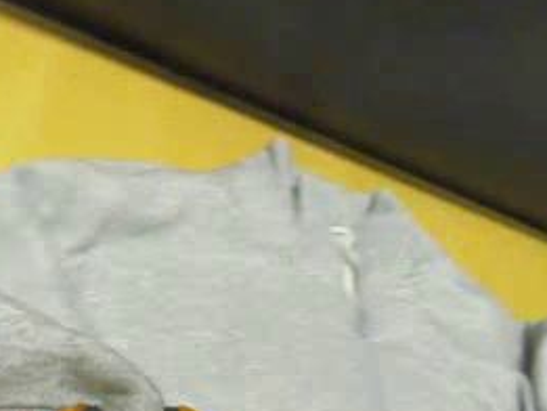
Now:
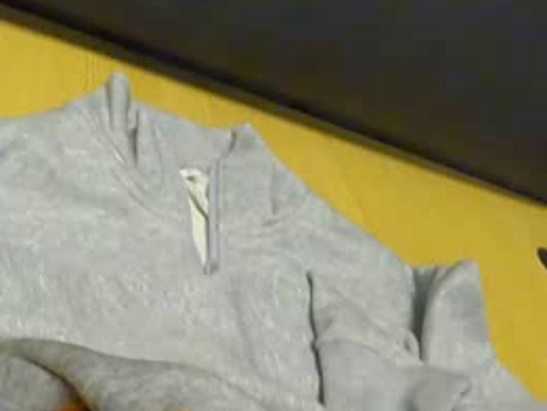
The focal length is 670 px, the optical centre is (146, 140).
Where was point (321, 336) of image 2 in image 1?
[444, 377]
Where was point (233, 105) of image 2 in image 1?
[372, 173]
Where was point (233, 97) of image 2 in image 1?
[370, 160]
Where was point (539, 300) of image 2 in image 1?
out of view
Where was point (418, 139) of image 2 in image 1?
[530, 205]
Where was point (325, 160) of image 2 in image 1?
[449, 221]
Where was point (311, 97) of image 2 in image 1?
[439, 163]
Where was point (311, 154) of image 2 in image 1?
[437, 215]
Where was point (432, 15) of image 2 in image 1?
out of view
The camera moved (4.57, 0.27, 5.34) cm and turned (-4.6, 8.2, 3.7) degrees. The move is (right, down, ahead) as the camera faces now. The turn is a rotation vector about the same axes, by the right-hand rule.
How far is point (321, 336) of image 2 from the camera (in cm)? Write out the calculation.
Same point in image 1: (444, 377)
Lens distortion: too large to triangulate
Depth ≈ 35.1 cm
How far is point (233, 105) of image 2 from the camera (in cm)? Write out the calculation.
Same point in image 1: (372, 173)
Lens distortion: too large to triangulate
Depth ≈ 54.6 cm
